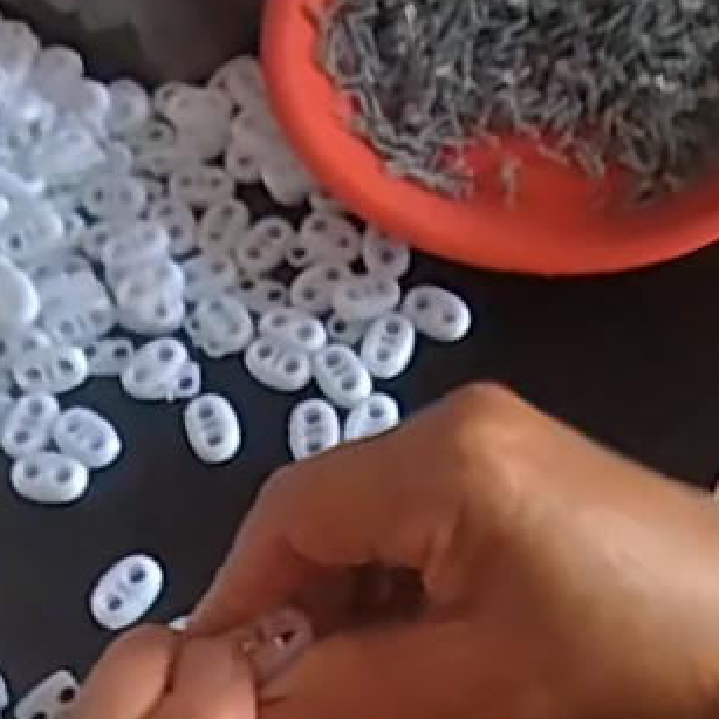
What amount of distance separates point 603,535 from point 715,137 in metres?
0.224

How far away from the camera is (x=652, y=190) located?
43.9 centimetres

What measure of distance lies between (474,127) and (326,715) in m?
0.242

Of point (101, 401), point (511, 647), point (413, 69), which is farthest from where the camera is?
point (413, 69)

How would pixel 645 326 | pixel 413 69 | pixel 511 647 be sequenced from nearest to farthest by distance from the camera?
1. pixel 511 647
2. pixel 413 69
3. pixel 645 326

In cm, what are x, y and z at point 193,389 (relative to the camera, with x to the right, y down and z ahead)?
(-5.2, 1.0, 42.0)

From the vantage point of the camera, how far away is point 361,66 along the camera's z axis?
47.0cm

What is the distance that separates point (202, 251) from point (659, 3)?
0.599ft

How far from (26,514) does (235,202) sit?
12.6cm

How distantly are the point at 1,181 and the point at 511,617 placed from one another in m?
0.264

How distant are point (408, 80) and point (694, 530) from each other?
0.791ft

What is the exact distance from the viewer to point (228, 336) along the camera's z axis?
42.6 centimetres

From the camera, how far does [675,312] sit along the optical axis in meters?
0.569

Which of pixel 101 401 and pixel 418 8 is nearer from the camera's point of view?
pixel 101 401

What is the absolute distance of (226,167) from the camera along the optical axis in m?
0.461

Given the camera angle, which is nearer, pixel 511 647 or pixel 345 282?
pixel 511 647

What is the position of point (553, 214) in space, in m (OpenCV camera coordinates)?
(0.065, -0.048, 0.437)

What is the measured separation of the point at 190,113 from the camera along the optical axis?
1.520 feet

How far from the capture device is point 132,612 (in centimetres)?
38.2

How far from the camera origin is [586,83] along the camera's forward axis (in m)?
0.460

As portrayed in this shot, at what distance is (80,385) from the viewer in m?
0.425

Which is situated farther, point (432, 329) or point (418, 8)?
point (418, 8)

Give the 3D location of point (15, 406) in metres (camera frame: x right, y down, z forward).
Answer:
(-0.108, 0.015, 0.423)
